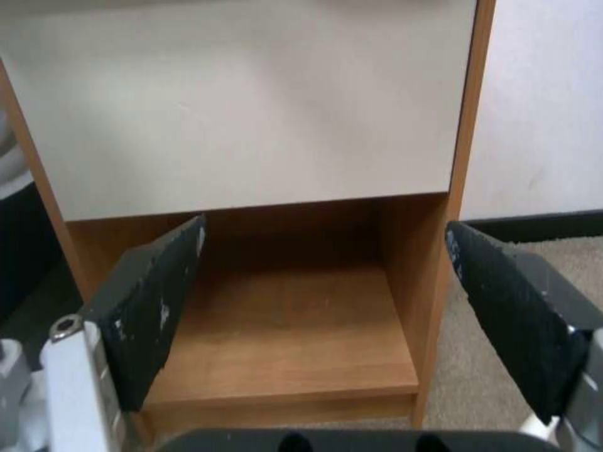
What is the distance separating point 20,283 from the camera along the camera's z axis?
31.1cm

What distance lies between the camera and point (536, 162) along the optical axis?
611mm

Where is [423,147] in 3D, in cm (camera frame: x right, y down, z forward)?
(10.4, -4.9, 26.4)

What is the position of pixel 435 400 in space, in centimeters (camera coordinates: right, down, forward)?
(19.9, 19.8, 45.5)

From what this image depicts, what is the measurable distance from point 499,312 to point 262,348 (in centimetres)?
38.9

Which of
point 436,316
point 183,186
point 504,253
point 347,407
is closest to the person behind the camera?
point 504,253

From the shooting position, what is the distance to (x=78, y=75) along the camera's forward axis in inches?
9.27

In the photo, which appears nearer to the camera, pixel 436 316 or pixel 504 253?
pixel 504 253

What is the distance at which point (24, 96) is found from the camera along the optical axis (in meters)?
0.241

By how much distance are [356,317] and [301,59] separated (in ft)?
1.053

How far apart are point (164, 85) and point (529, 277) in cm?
24.9

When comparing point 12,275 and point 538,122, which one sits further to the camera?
point 538,122

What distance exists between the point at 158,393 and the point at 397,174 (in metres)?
0.373

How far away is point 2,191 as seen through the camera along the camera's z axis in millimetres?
286

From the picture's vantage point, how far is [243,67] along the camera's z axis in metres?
0.235

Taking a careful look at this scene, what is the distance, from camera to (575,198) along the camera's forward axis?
641 mm

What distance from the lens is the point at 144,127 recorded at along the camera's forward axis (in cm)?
25.3

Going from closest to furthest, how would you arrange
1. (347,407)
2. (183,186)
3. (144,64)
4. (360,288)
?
1. (144,64)
2. (183,186)
3. (347,407)
4. (360,288)

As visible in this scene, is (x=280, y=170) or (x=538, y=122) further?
(x=538, y=122)

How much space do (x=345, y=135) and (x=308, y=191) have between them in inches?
1.94

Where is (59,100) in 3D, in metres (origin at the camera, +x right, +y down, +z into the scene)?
(-0.193, -0.074, 0.242)

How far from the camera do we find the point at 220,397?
40.1 cm

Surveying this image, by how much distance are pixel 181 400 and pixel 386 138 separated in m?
0.356
